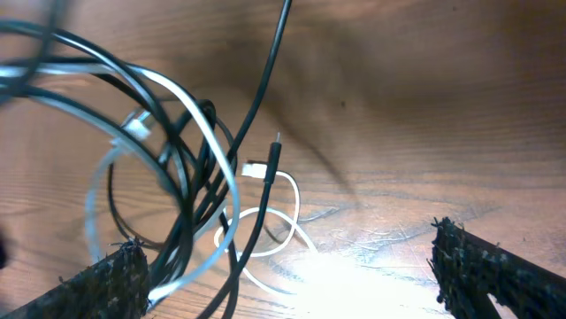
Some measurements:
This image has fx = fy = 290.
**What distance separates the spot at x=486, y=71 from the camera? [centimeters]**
22.7 centimetres

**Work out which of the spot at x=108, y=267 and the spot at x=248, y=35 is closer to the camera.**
The spot at x=108, y=267

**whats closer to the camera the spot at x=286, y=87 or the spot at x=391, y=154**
The spot at x=391, y=154

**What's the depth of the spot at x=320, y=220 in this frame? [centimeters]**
26.4 centimetres

